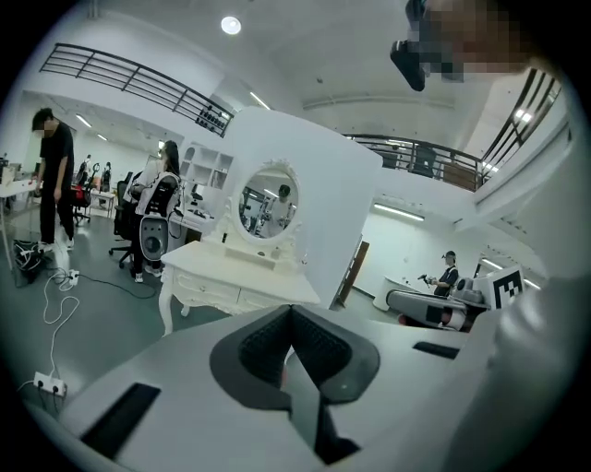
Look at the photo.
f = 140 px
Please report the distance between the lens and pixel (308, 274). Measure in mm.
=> 1236 millimeters.
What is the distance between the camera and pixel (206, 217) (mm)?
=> 2085 millimeters.
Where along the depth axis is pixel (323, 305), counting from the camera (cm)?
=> 124.0 centimeters.
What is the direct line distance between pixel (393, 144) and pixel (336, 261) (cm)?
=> 317.3 centimeters.
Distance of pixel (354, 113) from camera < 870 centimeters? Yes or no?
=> Yes.
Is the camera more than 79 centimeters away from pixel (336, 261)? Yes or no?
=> Yes.
